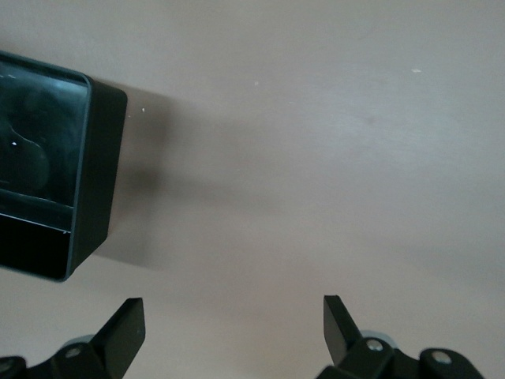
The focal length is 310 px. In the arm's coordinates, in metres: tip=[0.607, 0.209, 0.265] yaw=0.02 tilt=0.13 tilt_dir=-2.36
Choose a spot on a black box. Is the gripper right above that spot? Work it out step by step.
Black box: at (61, 118)
Going straight down, the gripper lands at: (262, 195)
Offset right in the picture ≈ -0.270 m
Offset up in the picture ≈ 0.106 m
Picture right, in the arm's axes = (cos(yaw), sin(yaw)) = (cos(0.02), sin(0.02)) = (1.000, 0.020)
Picture up, in the arm's axes = (-sin(yaw), cos(yaw)) = (-0.020, 1.000)
Move = offset right * picture right + offset up * picture up = -0.270 * (1.000, 0.020) + 0.106 * (-0.020, 1.000) = (-0.272, 0.101) m
Goal = tip + move = (0.607, 0.209) + (-0.272, 0.101) = (0.335, 0.310) m
Distance to move = sqrt((-0.272)^2 + 0.101^2) = 0.290 m
Lined up (within 0.02 m)? 0.290 >= 0.02, so no
